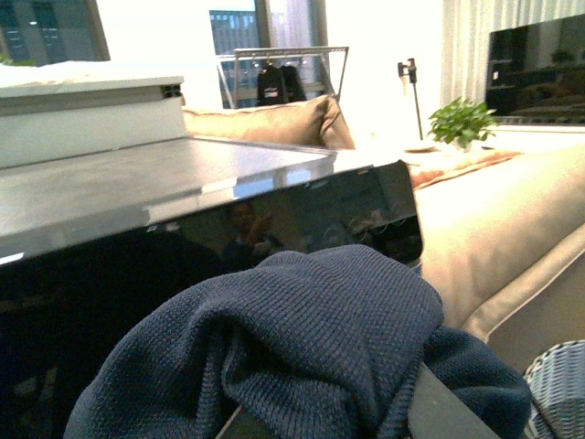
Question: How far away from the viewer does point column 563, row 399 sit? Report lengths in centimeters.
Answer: 64.1 centimeters

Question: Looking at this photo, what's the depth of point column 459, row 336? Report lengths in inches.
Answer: 4.0 inches

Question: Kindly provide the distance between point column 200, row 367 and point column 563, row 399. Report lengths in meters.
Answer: 0.803 meters

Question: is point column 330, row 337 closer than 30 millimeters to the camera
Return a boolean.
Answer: False

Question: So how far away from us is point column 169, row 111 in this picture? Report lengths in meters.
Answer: 0.681 meters

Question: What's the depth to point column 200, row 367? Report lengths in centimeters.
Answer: 7.8 centimeters

